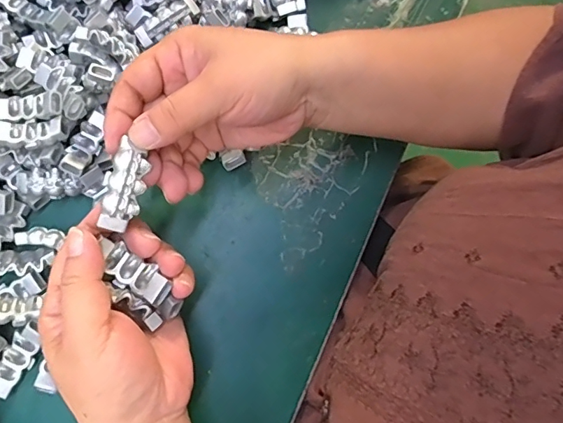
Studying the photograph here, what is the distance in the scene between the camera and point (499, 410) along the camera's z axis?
0.194m

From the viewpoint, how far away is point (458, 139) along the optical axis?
12.12 inches

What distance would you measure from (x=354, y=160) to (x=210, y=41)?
0.147 m

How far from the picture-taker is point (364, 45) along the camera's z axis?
252 mm

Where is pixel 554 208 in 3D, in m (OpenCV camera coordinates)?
(0.113, -0.003, 0.206)

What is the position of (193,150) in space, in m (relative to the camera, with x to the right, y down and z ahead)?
(-0.053, -0.037, 0.265)

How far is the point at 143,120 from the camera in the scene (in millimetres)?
224

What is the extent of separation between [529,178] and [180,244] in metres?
0.206

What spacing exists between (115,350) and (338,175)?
0.187 metres

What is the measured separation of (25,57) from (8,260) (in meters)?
0.139

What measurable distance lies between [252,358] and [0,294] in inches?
6.54

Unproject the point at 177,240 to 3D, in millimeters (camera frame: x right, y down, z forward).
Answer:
(-72, 19, 309)

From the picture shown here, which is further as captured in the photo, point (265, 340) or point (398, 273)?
point (265, 340)

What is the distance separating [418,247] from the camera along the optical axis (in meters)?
0.249

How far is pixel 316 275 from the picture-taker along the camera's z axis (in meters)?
0.314

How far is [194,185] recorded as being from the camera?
0.248 metres

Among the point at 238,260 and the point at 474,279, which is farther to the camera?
the point at 238,260

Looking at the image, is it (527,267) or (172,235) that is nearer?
(527,267)

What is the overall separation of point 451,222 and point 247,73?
127 mm

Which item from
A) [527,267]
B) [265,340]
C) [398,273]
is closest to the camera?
[527,267]

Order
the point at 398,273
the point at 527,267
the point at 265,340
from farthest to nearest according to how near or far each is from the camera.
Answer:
the point at 265,340
the point at 398,273
the point at 527,267

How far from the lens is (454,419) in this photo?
0.203 m

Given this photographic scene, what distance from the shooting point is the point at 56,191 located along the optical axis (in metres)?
0.286
